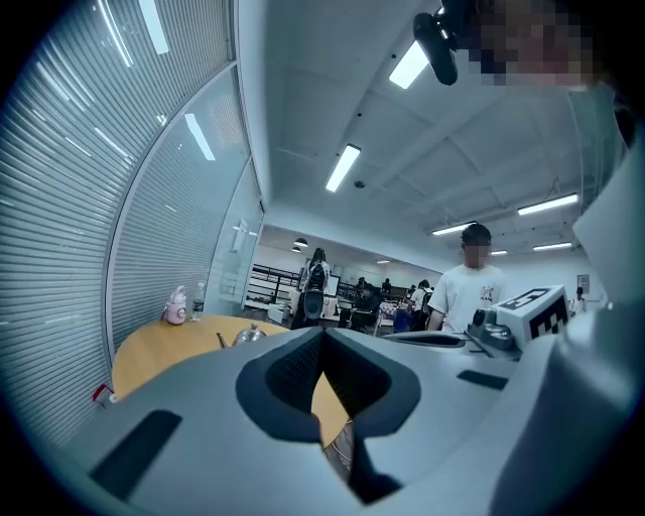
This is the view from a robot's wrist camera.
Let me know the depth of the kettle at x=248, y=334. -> I'd say 44.0 centimetres.
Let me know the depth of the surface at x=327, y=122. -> I'd say 216.2 centimetres.
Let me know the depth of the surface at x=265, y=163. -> I'd say 219.2 centimetres.
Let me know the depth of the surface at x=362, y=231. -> I'd say 433.0 centimetres.
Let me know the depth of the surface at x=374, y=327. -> I'd say 310.9 centimetres.
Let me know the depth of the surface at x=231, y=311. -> I'd say 241.7 centimetres.
